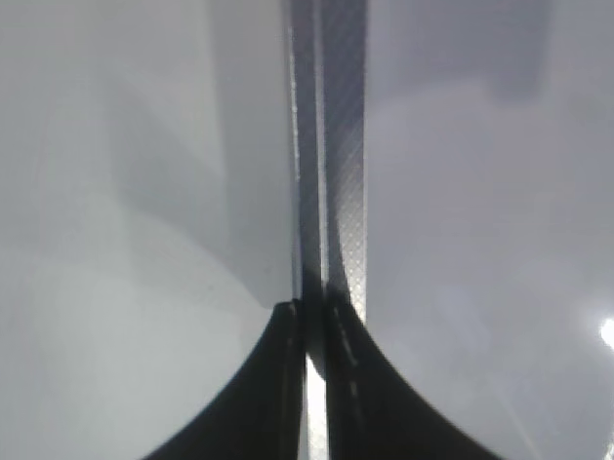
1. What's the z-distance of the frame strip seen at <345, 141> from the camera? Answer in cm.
10.3
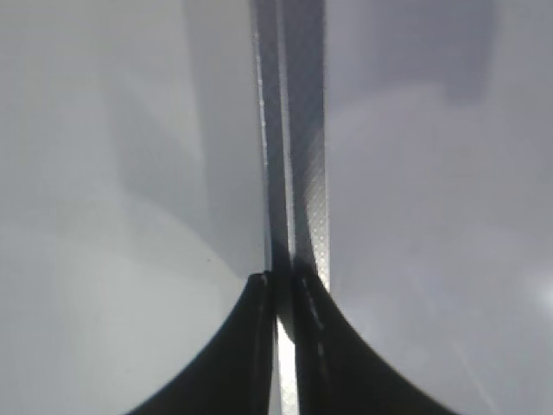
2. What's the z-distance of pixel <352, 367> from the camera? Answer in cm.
7.4
